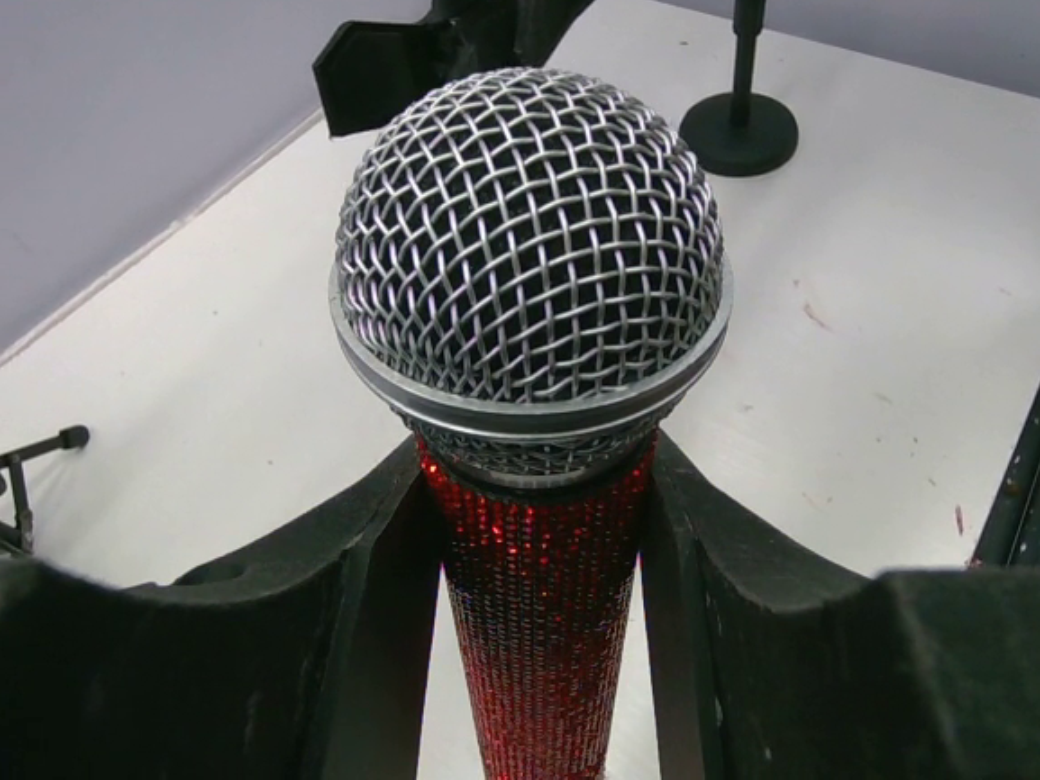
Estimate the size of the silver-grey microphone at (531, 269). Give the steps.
Actual size ≈ 4.8 cm
Endpoints: (392, 122), (667, 412)
Size in pixels = sqrt((667 - 392)^2 + (412 - 122)^2) = 400 px
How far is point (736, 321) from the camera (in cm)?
54.0
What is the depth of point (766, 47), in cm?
74.9
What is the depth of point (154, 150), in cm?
64.0
